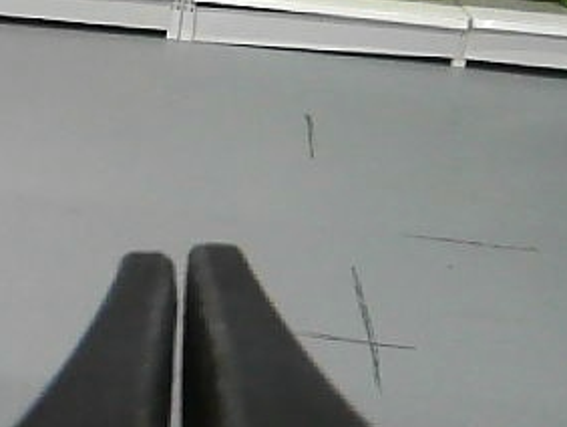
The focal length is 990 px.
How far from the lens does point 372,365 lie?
1.75 meters

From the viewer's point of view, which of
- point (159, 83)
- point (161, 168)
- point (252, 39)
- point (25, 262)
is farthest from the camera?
point (252, 39)

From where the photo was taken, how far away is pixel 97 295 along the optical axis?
5.921 ft

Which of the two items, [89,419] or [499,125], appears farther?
[499,125]

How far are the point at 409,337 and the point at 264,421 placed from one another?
5.807 feet

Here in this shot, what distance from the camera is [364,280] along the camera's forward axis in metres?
1.99

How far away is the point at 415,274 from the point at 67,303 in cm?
69.0

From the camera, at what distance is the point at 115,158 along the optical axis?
7.546 feet

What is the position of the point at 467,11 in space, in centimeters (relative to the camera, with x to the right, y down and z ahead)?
(60.0, -65.9, 327.9)

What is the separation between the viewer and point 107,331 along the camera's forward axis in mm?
116

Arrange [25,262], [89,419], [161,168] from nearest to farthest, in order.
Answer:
[89,419] < [25,262] < [161,168]

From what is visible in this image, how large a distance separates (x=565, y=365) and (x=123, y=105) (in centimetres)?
127.2

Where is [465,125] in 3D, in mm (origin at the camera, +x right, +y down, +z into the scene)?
(493, -240, 2779)

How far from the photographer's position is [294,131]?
2577mm

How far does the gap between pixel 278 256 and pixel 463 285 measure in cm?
36.0

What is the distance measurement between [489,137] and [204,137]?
782 millimetres

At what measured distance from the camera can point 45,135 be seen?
235.9 cm

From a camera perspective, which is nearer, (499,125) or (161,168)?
(161,168)

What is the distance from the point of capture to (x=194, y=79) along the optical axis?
9.214 ft

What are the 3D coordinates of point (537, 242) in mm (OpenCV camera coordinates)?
(536, 56, 2233)

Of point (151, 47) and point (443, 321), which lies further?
point (151, 47)

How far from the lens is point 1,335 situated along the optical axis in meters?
1.66
